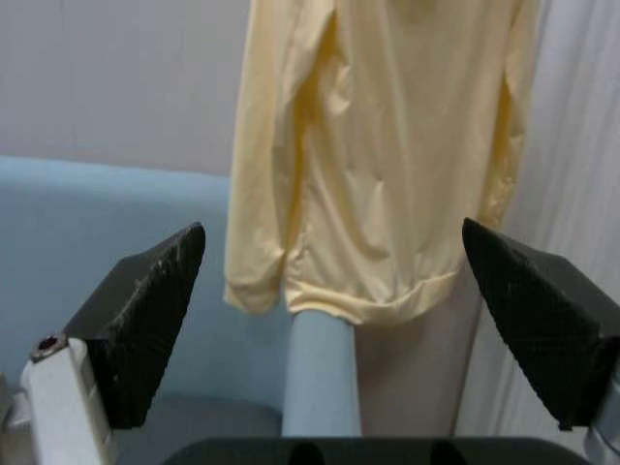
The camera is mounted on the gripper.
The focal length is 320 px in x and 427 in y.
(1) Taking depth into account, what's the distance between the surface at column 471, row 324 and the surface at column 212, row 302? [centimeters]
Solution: about 66 centimetres
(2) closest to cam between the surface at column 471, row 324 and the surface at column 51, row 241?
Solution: the surface at column 51, row 241
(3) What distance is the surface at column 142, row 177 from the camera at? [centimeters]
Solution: about 72 centimetres
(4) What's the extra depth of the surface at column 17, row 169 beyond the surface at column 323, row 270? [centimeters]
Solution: about 16 centimetres
